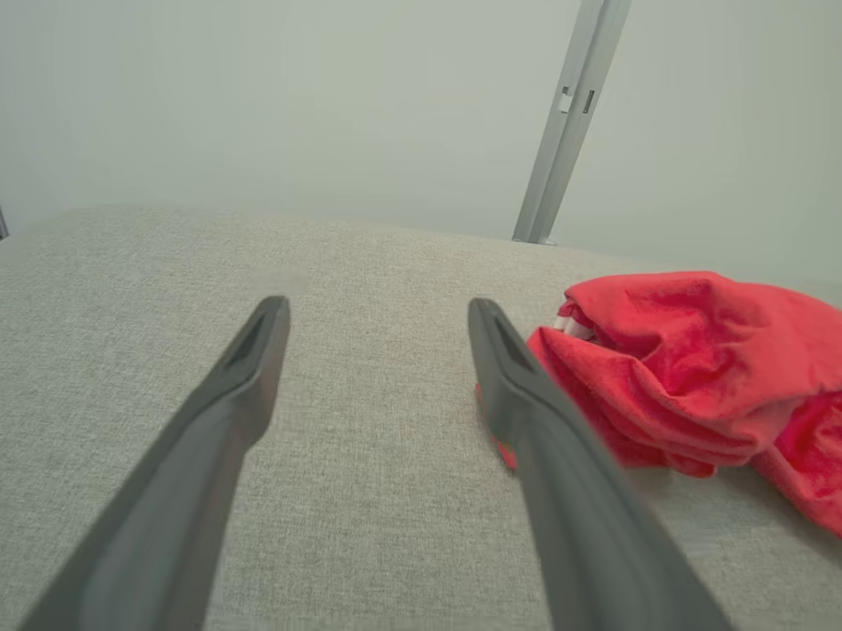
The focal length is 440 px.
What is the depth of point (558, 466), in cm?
6.7
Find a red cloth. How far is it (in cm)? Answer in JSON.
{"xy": [712, 367], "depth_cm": 18.9}
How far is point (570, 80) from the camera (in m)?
0.673
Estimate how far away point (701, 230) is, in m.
0.791
